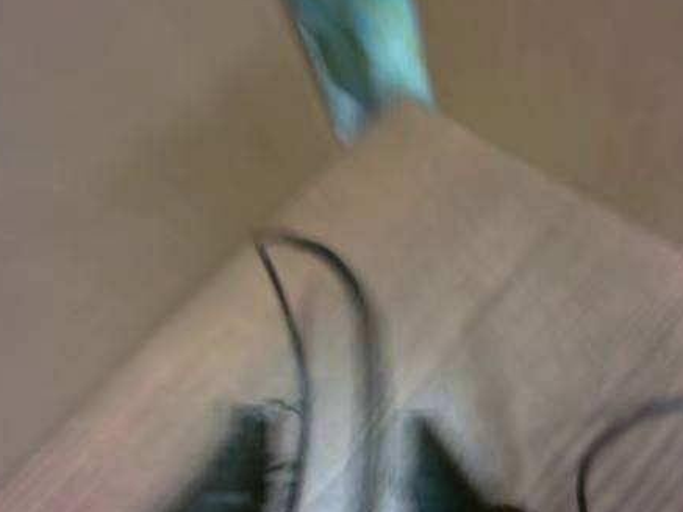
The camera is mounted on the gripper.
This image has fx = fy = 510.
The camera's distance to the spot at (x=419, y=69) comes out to 36.7 cm.
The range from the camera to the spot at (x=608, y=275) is 31.2 cm.
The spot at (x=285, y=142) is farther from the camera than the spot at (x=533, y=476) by 7.6 cm.
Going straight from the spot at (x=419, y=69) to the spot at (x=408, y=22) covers 4.2 cm.
